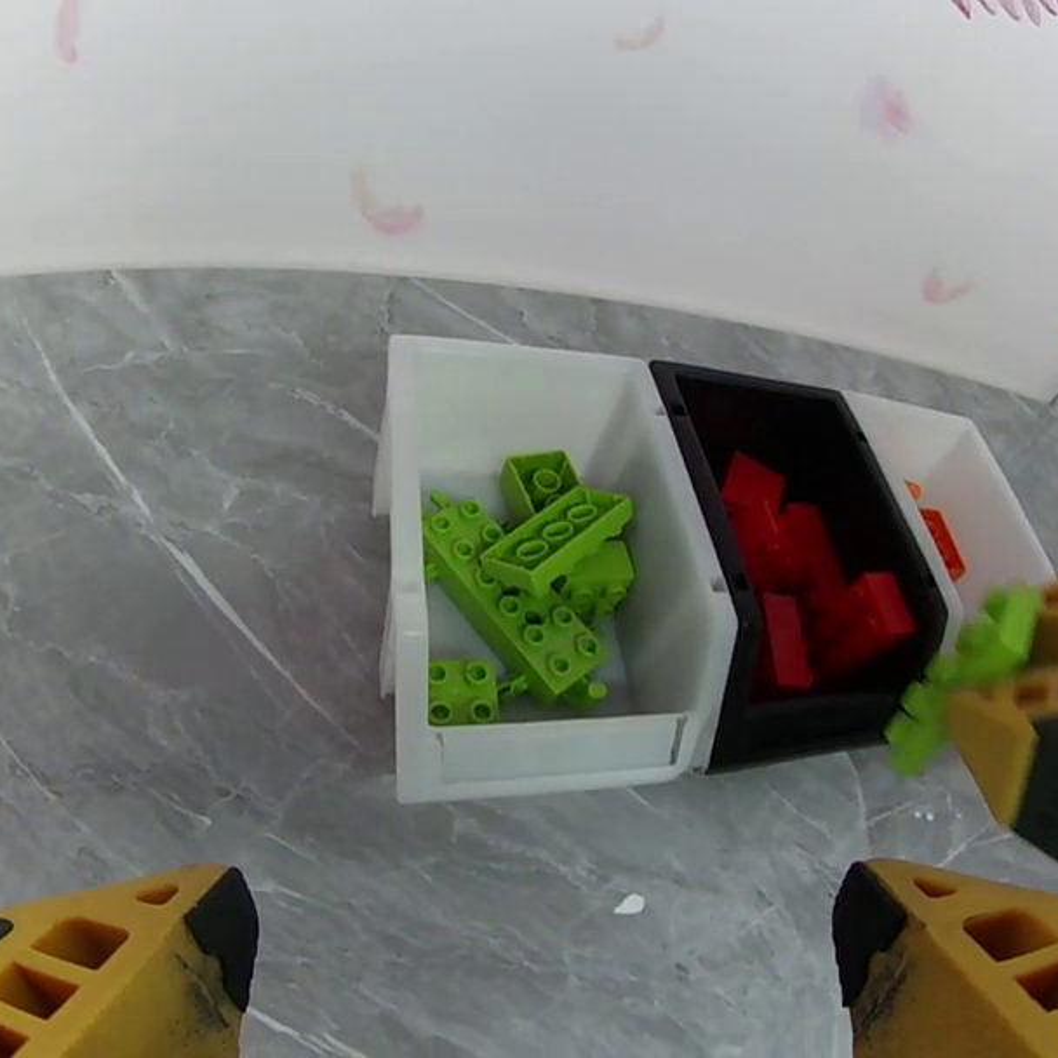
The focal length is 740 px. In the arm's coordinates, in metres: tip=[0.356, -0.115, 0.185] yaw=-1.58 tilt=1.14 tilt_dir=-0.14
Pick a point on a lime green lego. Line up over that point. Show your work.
Lime green lego: at (568, 531)
Where the gripper would land: (419, 975)
Offset right in the image ≈ 0.044 m
Offset up in the image ≈ 0.178 m
Image right, in the arm's axes = (cos(yaw), sin(yaw)) = (cos(-1.58), sin(-1.58)) = (-0.009, -1.000)
Image up, in the arm's axes = (-sin(yaw), cos(yaw)) = (1.000, -0.009)
Move = offset right · image right + offset up · image up = 0.044 · (-0.009, -1.000) + 0.178 · (1.000, -0.009) = (0.178, -0.046) m
Goal = tip + move = (0.356, -0.115) + (0.178, -0.046) = (0.534, -0.161) m
Length of the move = √(0.178² + (-0.046)²) = 0.184 m
Lined up before the move (within 0.02 m)? 0.184 ≥ 0.02, so no
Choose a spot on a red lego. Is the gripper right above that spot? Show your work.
Red lego: at (867, 622)
Where the gripper would land: (419, 975)
Offset right in the image ≈ 0.179 m
Offset up in the image ≈ 0.143 m
Image right, in the arm's axes = (cos(yaw), sin(yaw)) = (cos(-1.58), sin(-1.58)) = (-0.009, -1.000)
Image up, in the arm's axes = (-sin(yaw), cos(yaw)) = (1.000, -0.009)
Move = offset right · image right + offset up · image up = 0.179 · (-0.009, -1.000) + 0.143 · (1.000, -0.009) = (0.141, -0.180) m
Goal = tip + move = (0.356, -0.115) + (0.141, -0.180) = (0.497, -0.295) m
Length of the move = √(0.141² + (-0.180)²) = 0.229 m
Lined up (within 0.02 m)? 0.229 ≥ 0.02, so no
